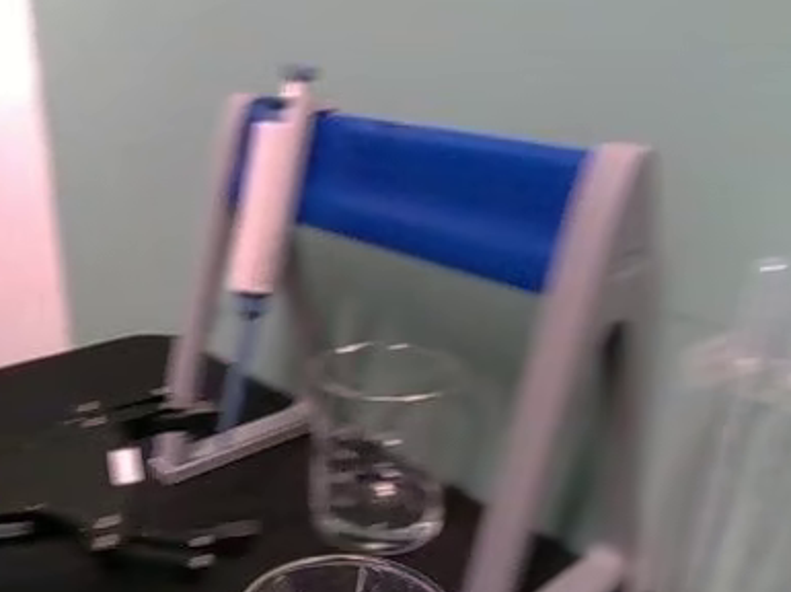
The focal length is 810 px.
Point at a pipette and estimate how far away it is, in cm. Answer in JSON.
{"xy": [280, 140], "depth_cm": 47.8}
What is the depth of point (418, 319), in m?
0.604
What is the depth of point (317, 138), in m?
0.488
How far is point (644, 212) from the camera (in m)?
0.363
